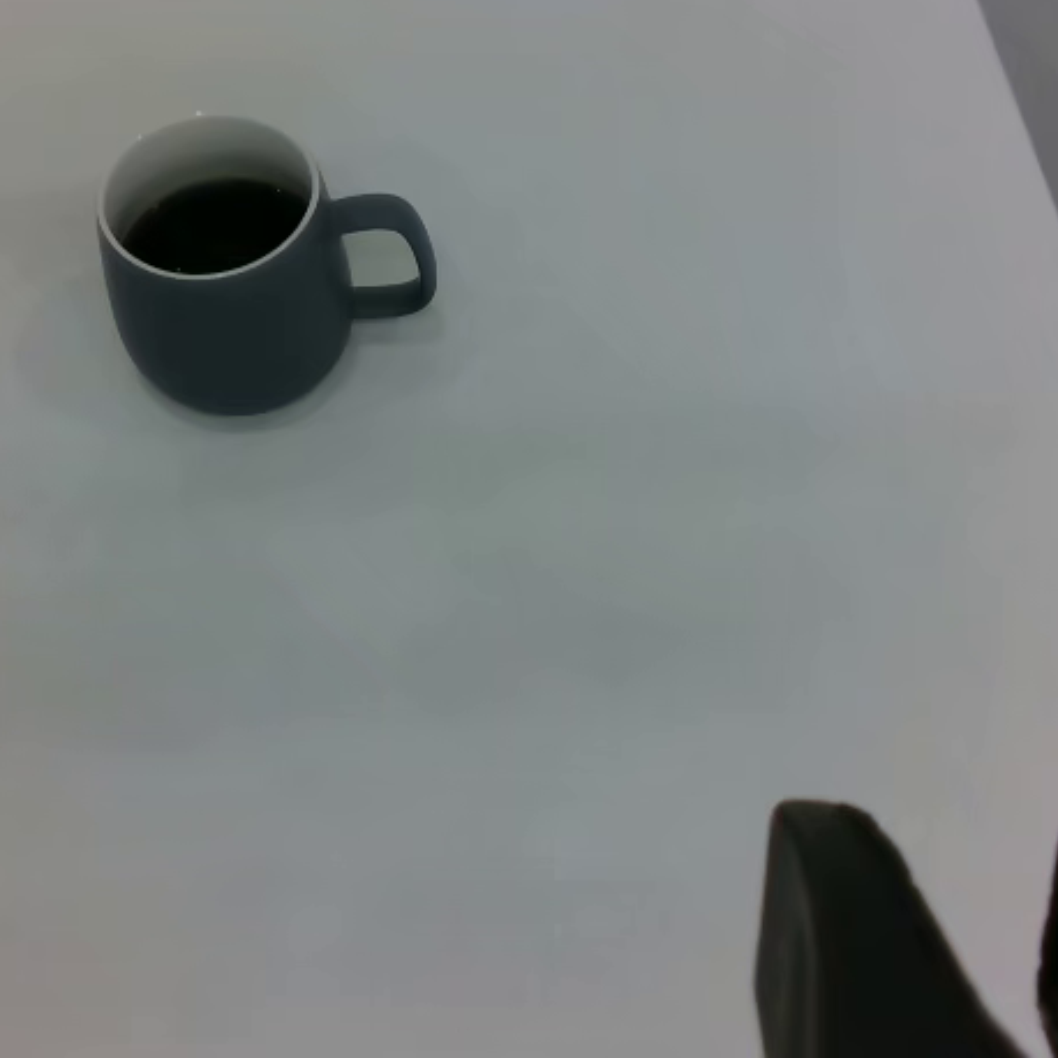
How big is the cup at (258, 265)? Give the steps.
True size ≈ 11.4 cm
Endpoints: (160, 133), (333, 366)
Size in the image = √((333 - 160)² + (366 - 133)²) = 290 px
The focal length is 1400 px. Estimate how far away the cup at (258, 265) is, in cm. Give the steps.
Distance = focal length · true size / size in the image = 1400 · 11.4 / 290 = 55.0 cm
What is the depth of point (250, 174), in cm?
56.2
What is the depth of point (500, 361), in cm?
59.2
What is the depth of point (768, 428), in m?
0.57
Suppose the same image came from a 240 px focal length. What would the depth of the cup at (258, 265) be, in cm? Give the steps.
Distance = focal length · true size / size in the image = 240 · 11.4 / 290 = 9.4 cm
